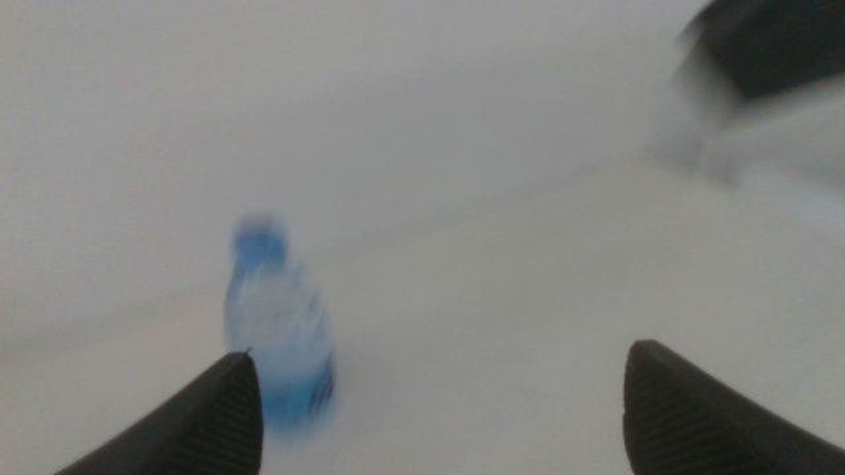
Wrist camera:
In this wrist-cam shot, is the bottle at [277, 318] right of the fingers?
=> No.
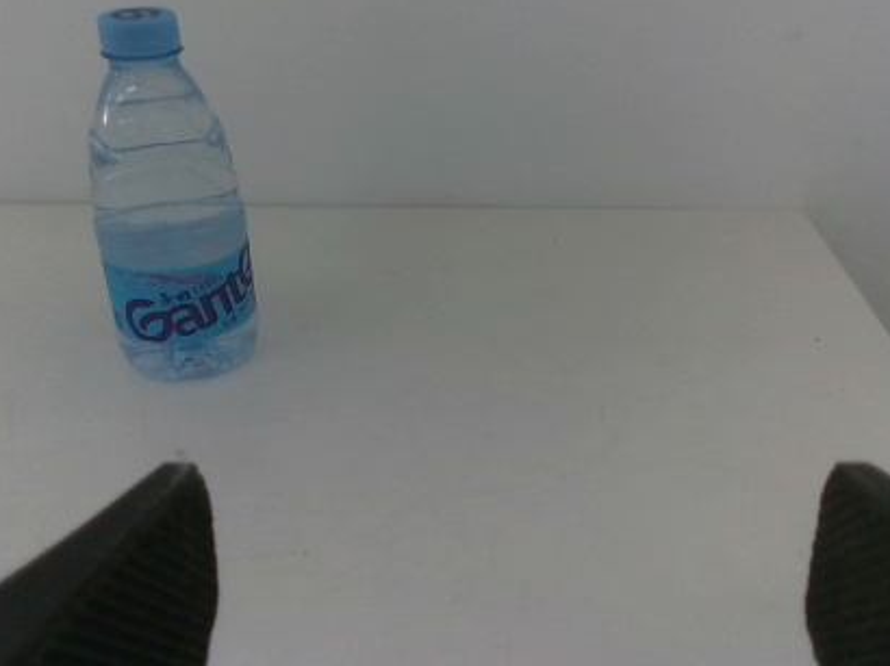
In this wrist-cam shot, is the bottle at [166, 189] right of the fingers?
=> No.
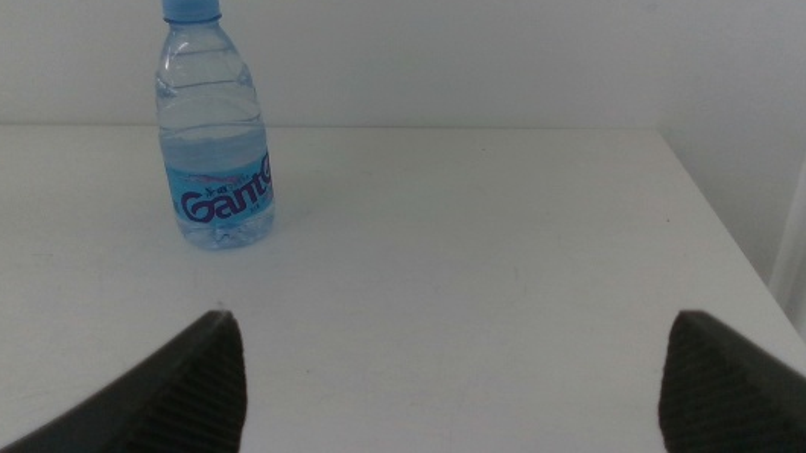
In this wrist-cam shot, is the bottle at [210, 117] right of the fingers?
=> No.
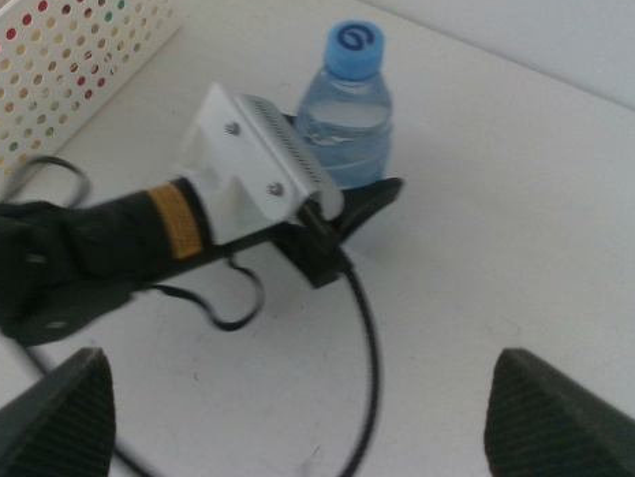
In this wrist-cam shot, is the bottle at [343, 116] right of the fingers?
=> Yes.
